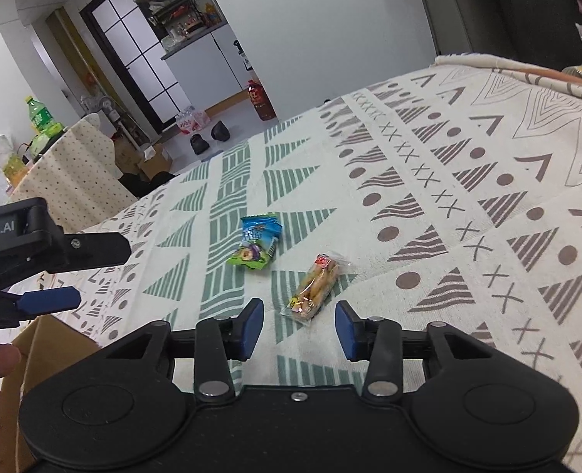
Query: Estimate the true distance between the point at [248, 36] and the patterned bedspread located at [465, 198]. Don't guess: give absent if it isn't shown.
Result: That's roughly 53.2 in.
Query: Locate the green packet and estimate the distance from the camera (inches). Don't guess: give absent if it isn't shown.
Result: [251, 257], 10.1 in
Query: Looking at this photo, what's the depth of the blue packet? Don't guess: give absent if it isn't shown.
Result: Depth: 10.4 in.
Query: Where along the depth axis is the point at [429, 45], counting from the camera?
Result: It's roughly 43.7 in from the lens.
